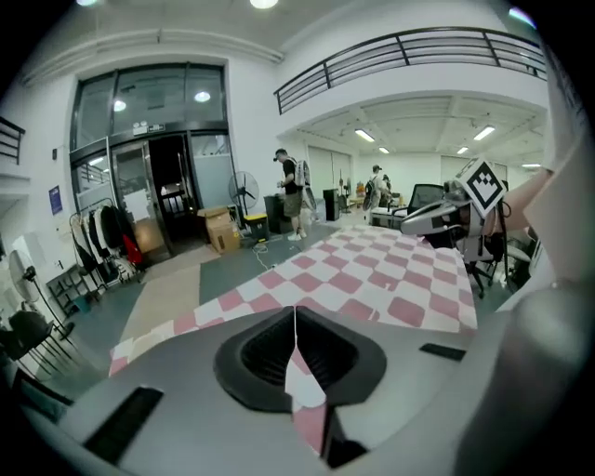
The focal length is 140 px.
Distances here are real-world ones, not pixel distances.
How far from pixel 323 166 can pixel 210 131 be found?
3.85m

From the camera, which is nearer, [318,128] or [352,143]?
[318,128]

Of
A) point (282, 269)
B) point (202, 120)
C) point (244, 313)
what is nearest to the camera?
point (244, 313)

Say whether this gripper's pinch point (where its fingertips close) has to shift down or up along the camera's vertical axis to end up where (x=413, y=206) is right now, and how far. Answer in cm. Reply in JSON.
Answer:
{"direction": "up", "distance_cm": 47.7}

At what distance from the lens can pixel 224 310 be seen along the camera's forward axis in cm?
32.4

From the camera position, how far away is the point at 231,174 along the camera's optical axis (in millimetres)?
3022

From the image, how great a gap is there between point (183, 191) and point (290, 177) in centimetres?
237.0

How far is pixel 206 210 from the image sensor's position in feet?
8.01

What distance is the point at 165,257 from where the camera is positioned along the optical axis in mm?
2305

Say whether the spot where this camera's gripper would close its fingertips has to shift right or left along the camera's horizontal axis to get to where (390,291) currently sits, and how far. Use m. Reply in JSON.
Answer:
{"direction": "right", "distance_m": 0.245}

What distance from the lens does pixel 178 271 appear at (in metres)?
1.92

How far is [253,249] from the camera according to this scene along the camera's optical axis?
2494mm

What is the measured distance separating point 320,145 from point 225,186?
11.645ft

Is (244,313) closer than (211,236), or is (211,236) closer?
(244,313)

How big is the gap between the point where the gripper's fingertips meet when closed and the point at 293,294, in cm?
27.3

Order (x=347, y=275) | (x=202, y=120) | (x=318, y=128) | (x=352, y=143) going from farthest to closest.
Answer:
(x=352, y=143) > (x=318, y=128) > (x=202, y=120) > (x=347, y=275)

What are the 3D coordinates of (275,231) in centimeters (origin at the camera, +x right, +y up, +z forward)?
(-41.7, 15.5, 320.6)

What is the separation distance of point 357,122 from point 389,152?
3289 mm

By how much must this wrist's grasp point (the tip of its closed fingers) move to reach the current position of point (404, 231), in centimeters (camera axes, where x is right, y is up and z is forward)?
(19.4, 6.6, 10.6)

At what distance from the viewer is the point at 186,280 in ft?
5.60

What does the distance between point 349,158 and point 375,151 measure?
1256 mm

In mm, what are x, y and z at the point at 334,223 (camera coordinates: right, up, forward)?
(1223, 458, 4134)

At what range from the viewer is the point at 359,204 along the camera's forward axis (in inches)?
236.75

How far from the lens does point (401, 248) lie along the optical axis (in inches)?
19.41

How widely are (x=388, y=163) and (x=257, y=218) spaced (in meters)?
6.21

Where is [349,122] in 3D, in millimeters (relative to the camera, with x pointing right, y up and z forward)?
(1447, 3053, 2905)

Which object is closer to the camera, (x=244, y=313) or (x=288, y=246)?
(x=244, y=313)
